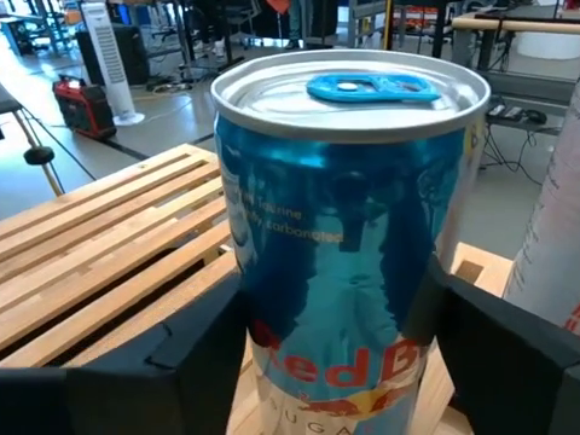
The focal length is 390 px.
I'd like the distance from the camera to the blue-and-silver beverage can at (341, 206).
Approx. 6.7 cm
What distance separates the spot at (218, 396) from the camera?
Approx. 7.9 cm
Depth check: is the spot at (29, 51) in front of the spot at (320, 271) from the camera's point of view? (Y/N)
N
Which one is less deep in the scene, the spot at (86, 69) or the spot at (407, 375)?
The spot at (407, 375)
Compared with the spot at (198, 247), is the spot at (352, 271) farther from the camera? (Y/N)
N
